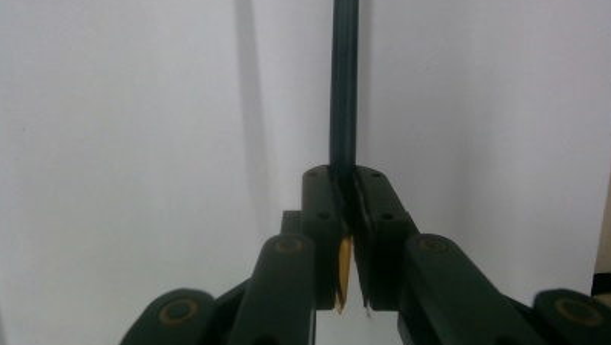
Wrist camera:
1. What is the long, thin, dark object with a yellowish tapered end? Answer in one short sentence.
It looks like a pencil.
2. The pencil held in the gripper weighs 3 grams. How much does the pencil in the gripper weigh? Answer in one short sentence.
The pencil weighs 3 grams.
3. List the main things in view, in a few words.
Black gripper, dark pencil, white surface
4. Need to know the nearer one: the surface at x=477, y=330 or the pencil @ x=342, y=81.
The surface at x=477, y=330
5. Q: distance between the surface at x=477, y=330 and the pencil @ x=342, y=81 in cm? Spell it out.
Six centimetres
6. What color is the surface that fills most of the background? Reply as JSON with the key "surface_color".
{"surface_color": "white"}
